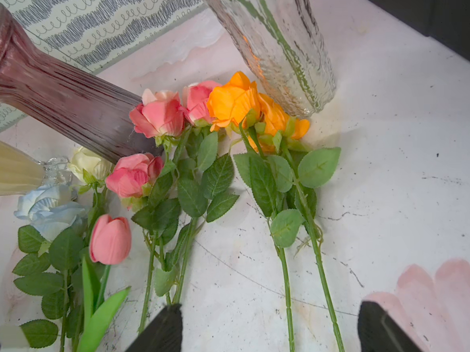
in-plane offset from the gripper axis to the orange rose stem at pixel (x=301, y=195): right 3 centimeters and down 5 centimeters
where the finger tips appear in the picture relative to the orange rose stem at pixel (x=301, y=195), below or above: below
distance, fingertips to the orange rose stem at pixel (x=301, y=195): 17 centimeters
